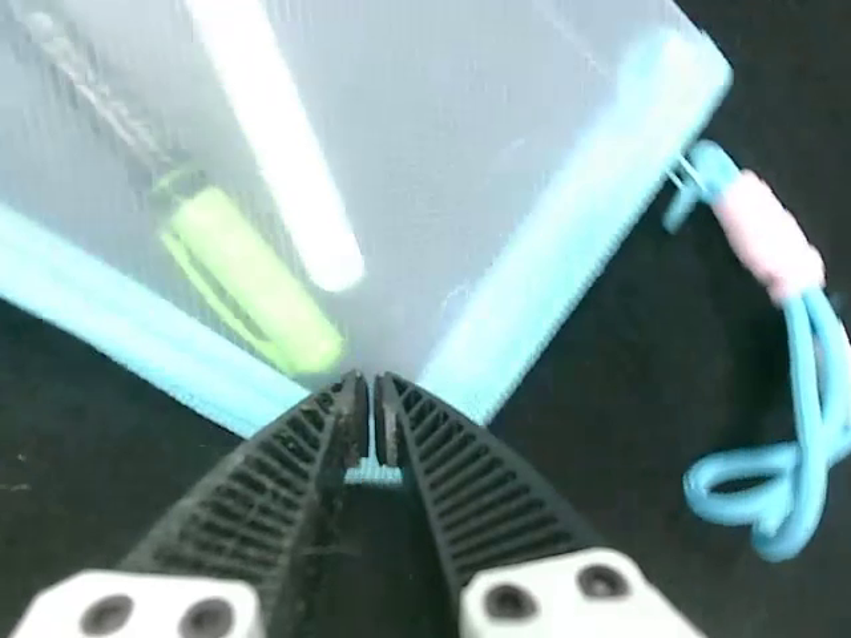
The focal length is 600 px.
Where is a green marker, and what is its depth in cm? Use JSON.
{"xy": [246, 279], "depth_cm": 13.5}
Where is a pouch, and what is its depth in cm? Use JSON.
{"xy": [466, 160], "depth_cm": 15.8}
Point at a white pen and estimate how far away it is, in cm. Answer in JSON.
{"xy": [273, 148], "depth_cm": 14.1}
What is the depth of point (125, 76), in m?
0.13
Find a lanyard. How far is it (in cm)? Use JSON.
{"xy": [807, 386], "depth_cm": 16.4}
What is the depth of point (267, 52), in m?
0.14
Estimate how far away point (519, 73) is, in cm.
16.1
